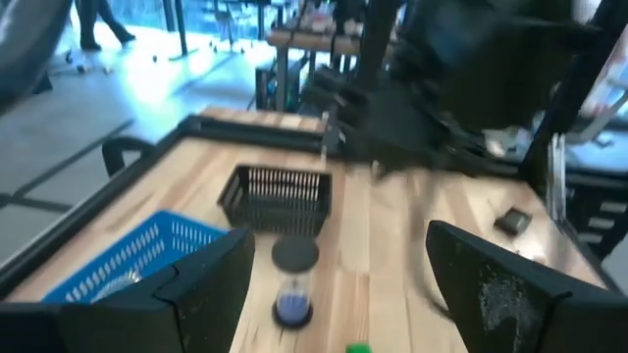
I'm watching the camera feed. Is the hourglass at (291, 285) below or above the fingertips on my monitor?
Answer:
below
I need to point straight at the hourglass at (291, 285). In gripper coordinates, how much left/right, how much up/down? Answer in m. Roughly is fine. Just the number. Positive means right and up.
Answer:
(-0.04, -0.16)
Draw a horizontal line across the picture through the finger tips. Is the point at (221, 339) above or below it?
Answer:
below
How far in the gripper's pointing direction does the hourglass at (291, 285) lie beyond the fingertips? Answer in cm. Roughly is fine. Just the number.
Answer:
18
